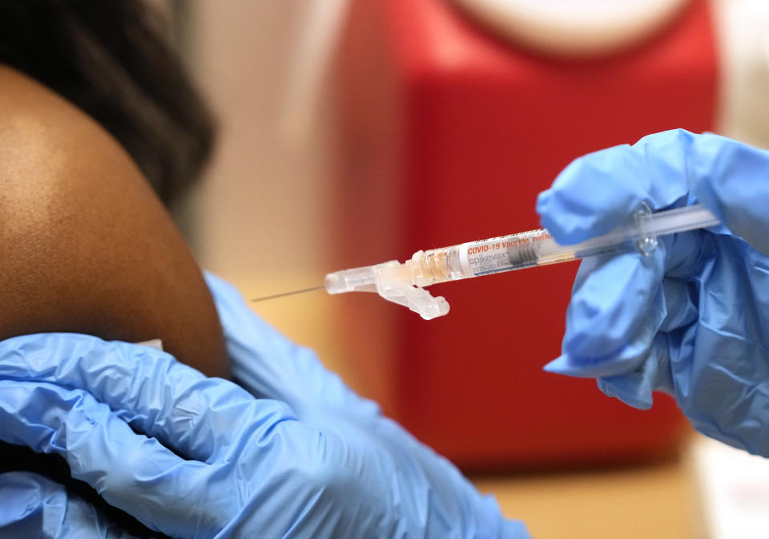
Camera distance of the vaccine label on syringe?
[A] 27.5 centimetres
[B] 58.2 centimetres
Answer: A
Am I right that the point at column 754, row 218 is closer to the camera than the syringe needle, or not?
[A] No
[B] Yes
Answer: B
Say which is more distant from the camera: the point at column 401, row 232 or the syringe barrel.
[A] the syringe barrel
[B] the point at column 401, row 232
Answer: B
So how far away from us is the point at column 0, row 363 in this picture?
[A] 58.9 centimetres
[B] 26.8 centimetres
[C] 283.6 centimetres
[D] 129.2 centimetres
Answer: B
